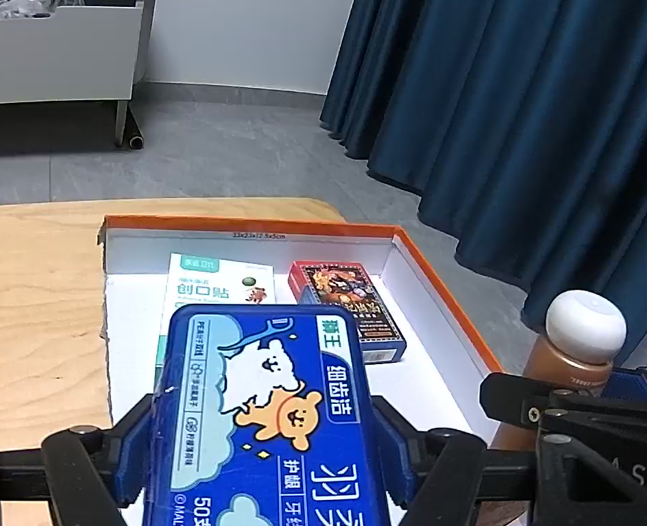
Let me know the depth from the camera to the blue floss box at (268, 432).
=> 12.3 cm
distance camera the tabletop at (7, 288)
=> 30.6 cm
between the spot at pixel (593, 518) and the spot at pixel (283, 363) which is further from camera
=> the spot at pixel (283, 363)
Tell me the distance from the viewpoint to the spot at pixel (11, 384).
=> 24.9 cm
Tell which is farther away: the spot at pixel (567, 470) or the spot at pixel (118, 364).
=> the spot at pixel (118, 364)
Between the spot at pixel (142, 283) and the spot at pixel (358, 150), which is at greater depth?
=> the spot at pixel (358, 150)
